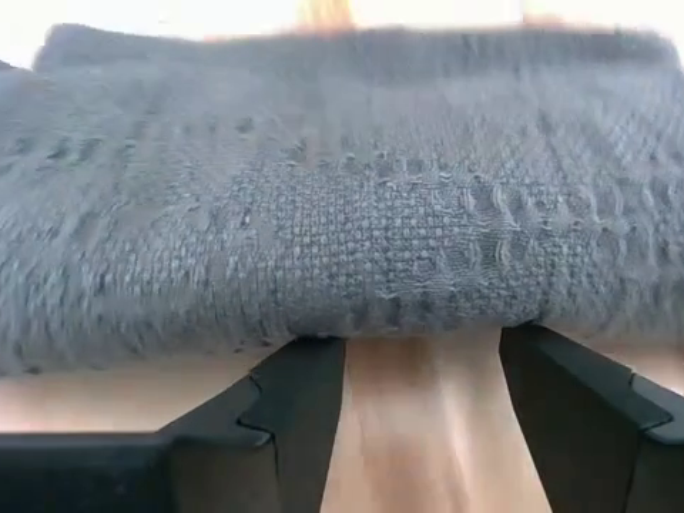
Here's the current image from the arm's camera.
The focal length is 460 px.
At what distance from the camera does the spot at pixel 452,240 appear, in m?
0.084 m
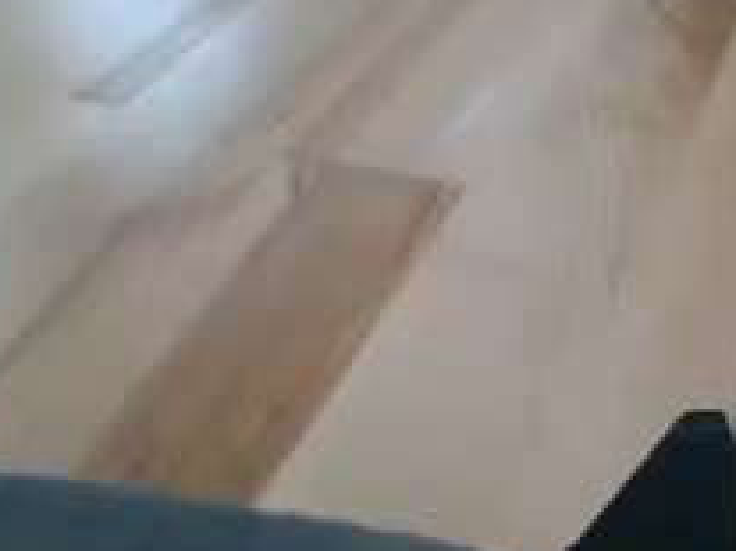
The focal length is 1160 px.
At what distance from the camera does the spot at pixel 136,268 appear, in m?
0.251 m
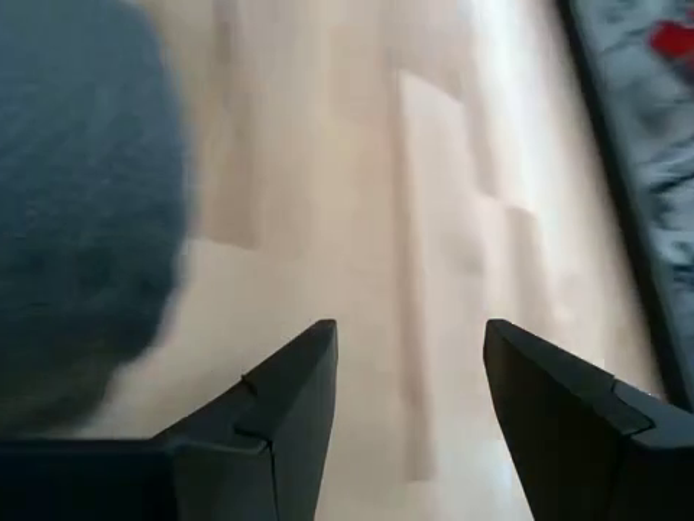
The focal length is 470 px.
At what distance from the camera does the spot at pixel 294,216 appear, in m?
0.150 m
